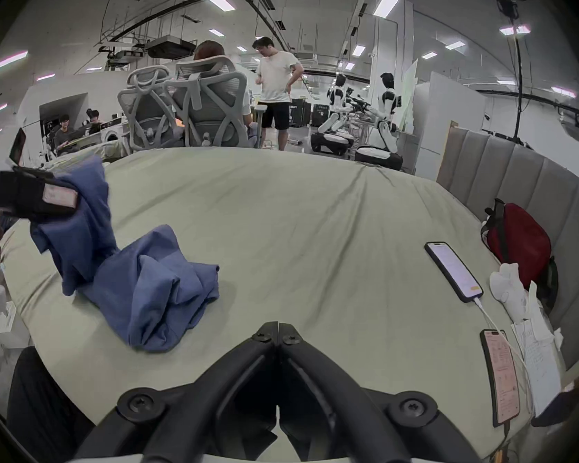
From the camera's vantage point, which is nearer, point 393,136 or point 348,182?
point 348,182

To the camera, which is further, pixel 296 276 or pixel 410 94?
pixel 410 94

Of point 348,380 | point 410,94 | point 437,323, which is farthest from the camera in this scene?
point 410,94

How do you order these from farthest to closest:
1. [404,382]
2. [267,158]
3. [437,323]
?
1. [267,158]
2. [437,323]
3. [404,382]

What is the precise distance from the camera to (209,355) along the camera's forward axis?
0.542 feet

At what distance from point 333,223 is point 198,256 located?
0.269 meters

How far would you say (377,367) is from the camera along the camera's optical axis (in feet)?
0.549

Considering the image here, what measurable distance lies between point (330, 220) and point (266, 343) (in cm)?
35.2

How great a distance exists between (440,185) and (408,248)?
2.627 feet

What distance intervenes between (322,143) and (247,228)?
340.3 cm

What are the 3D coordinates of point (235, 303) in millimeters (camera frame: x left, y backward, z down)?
(67, -225, 88)

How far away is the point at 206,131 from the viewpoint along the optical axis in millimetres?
1056

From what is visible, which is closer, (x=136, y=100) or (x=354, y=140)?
(x=136, y=100)

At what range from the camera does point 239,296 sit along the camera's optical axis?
235 mm

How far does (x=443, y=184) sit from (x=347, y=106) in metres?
2.850

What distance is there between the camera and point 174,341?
164 mm

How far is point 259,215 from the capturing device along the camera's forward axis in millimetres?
404

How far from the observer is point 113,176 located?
0.618m

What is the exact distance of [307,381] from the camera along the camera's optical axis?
5.8cm

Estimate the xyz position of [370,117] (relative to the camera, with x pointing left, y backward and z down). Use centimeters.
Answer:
(-127.1, -257.6, -177.8)

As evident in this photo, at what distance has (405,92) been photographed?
8.198 feet

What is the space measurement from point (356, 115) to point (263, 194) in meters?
3.461

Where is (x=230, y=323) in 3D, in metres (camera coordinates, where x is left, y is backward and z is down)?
(0.067, -0.201, 0.105)
